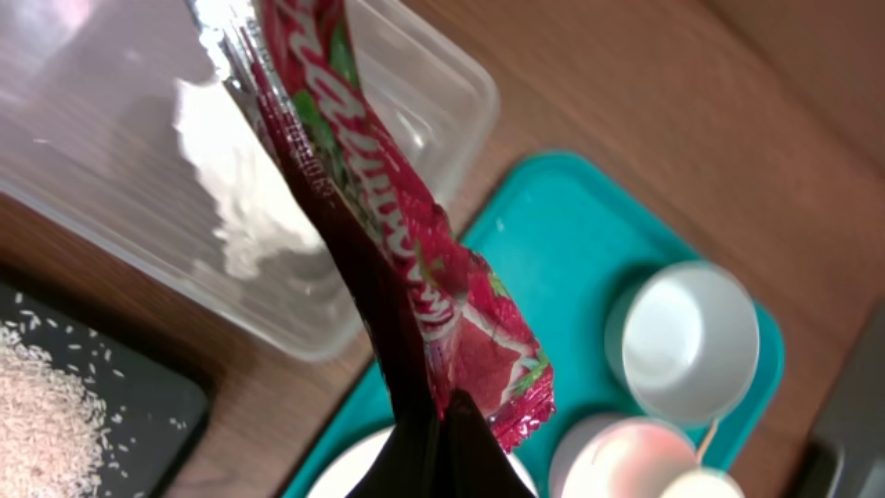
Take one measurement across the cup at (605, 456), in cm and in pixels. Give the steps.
Actual size ≈ 10.1 cm
Edges: (553, 456), (696, 456)
Apparent size = 696 − 553 = 143 px
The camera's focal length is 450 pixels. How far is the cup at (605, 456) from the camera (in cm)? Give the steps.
Depth = focal length × actual size / apparent size = 450 × 10.1 / 143 = 31.8 cm
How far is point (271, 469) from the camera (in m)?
0.324
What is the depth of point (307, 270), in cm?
32.3
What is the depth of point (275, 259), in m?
0.311
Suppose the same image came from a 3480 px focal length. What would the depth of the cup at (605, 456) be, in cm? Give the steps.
Depth = focal length × actual size / apparent size = 3480 × 10.1 / 143 = 245.8 cm
